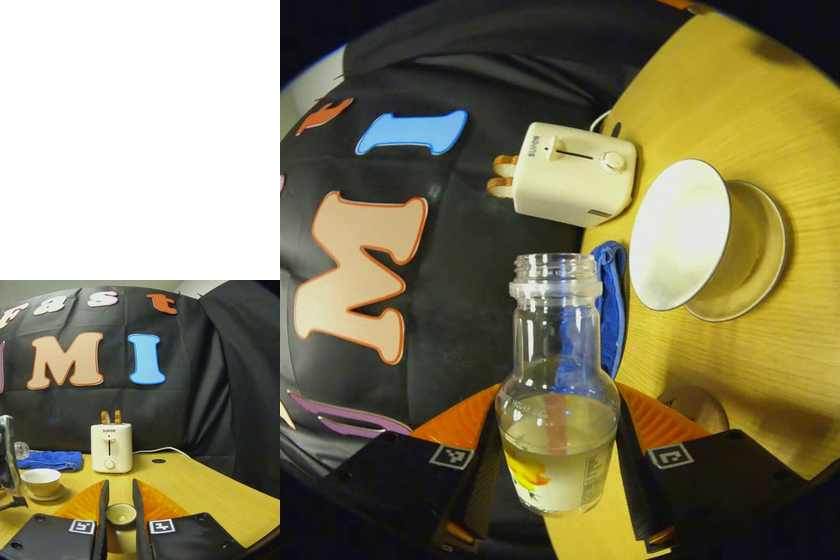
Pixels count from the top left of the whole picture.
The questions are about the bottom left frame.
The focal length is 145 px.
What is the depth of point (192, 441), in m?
0.66
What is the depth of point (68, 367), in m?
0.61
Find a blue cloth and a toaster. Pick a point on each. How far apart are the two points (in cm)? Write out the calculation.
Blue cloth: pixel (51, 460), depth ≈ 46.0 cm
Toaster: pixel (111, 447), depth ≈ 42.5 cm
Offset in the image plane ≈ 23.7 cm
Depth offset = 46.0 - 42.5 = 3.5 cm
Straight-line distance = √(offset in the image plane² + depth offset²) = √(23.7² + 3.5²) = 24.0 cm
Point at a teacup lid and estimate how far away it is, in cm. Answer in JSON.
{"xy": [121, 513], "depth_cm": 9.2}
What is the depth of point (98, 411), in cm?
65.3
